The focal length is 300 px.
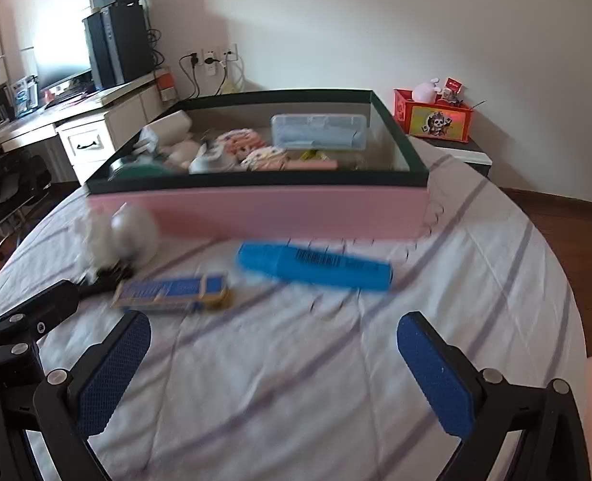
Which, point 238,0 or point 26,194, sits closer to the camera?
point 238,0

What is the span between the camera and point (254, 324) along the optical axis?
0.168 metres

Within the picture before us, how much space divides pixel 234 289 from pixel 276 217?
5.9 cm

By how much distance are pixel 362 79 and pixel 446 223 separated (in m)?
1.202

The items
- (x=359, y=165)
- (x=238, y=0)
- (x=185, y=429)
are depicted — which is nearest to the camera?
(x=185, y=429)

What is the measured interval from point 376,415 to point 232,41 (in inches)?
56.14

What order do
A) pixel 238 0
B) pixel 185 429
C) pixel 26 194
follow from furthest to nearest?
pixel 26 194 > pixel 238 0 > pixel 185 429

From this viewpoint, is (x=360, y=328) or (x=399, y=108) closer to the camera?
(x=360, y=328)

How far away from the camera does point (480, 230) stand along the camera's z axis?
0.713ft

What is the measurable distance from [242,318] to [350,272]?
72mm

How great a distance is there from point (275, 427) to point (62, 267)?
221mm

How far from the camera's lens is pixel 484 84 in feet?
3.547

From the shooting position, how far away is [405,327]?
104 mm

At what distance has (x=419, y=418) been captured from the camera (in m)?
0.119

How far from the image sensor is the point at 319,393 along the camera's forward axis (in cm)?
13.5

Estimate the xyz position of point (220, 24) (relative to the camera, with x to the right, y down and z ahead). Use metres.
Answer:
(-0.324, -0.978, 1.046)

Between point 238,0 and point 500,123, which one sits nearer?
point 238,0

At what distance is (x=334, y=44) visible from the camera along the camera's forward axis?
3.568ft

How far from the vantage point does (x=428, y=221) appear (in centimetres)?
23.0

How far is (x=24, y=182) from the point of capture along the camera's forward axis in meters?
1.108

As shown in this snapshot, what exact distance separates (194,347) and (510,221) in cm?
28.0

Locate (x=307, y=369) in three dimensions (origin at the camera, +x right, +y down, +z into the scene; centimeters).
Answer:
(0.7, 6.8, 14.6)

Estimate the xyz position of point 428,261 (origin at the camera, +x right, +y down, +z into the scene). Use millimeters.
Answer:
(95, 15, 198)
